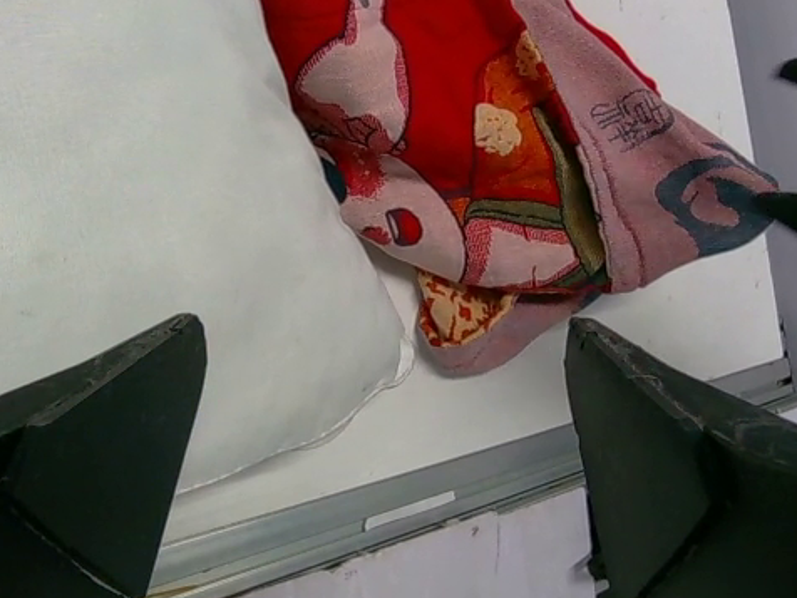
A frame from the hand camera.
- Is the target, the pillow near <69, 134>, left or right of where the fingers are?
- left
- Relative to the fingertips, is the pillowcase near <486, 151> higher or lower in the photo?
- higher
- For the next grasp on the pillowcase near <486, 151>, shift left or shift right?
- right
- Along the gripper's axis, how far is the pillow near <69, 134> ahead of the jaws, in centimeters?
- 7.2 cm
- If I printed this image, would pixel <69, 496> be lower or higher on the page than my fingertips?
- lower
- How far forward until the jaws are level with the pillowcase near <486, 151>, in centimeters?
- 21.0 cm
